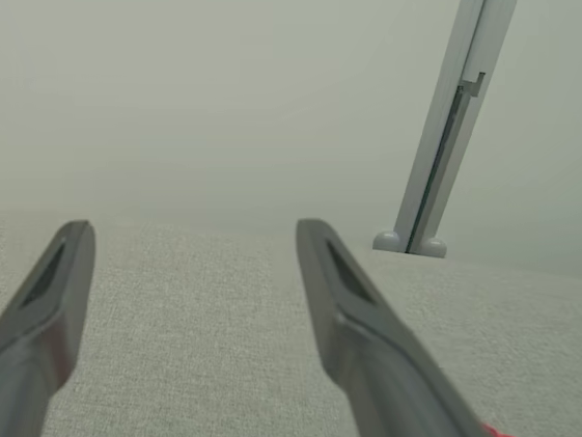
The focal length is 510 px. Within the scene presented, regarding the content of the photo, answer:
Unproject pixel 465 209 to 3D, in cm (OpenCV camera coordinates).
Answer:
(26.9, -1.6, 84.7)

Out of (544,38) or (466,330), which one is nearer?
(466,330)

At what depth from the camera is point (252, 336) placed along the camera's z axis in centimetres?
34.3

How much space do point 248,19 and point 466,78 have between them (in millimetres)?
325

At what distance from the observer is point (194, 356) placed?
1.032ft

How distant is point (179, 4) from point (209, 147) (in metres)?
0.215

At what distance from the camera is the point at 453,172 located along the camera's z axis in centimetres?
82.0

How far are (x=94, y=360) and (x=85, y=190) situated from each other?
1.860ft

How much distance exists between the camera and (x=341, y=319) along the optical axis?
82mm

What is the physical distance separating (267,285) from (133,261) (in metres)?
0.113

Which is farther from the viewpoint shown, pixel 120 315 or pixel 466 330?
pixel 466 330

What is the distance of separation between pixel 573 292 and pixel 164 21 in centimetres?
59.0

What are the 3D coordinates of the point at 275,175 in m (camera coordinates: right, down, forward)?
(-0.026, -0.068, 0.807)

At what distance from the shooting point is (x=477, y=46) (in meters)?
0.742

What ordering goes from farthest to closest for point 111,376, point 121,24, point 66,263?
point 121,24, point 111,376, point 66,263

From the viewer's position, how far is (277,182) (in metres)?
0.810

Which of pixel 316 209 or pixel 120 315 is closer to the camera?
pixel 120 315

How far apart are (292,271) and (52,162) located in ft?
1.743

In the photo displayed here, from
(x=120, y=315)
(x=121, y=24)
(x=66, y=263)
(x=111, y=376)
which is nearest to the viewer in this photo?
(x=66, y=263)

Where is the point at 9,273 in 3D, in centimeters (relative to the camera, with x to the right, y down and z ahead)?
(-21.8, 4.4, 36.6)

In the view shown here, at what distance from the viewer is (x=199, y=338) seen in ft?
1.090

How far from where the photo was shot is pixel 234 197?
2.685 ft

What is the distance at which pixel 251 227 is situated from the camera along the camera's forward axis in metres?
0.839
